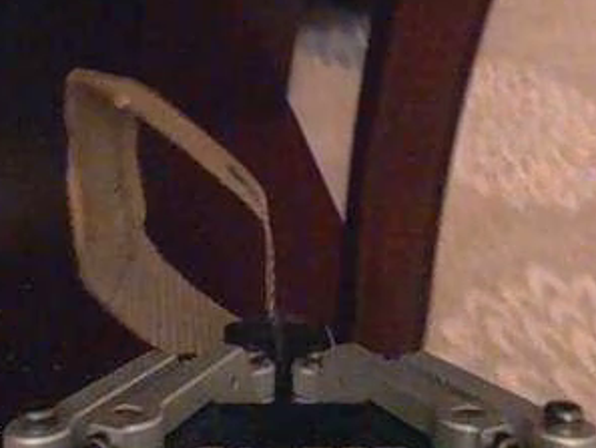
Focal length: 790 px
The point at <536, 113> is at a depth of 1173 millimeters.
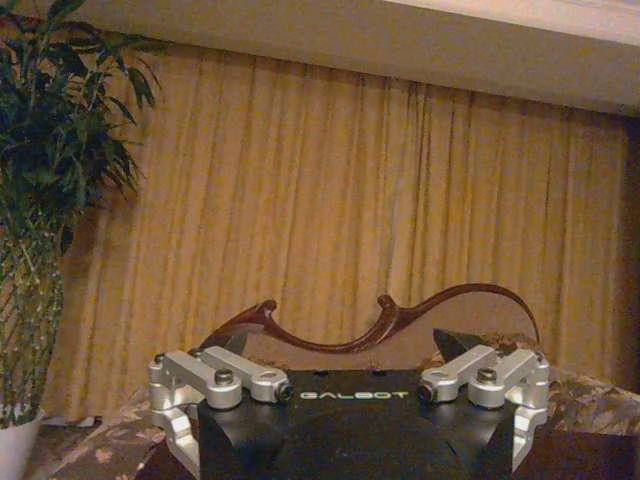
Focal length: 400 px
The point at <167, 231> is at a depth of 2302 millimeters.
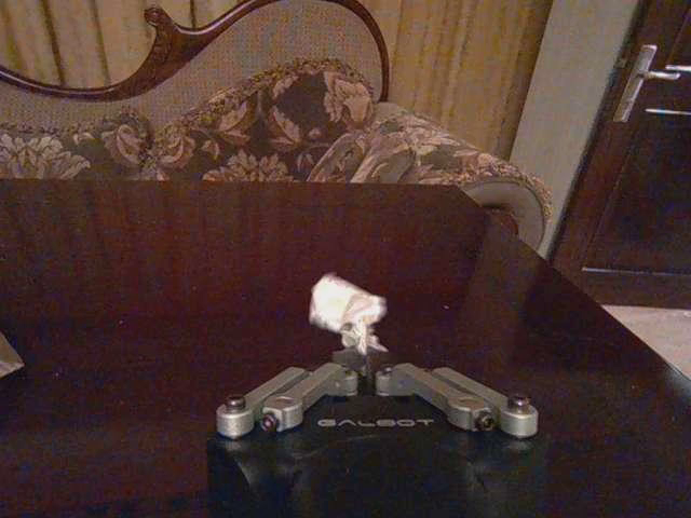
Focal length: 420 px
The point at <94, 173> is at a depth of 1261 millimeters.
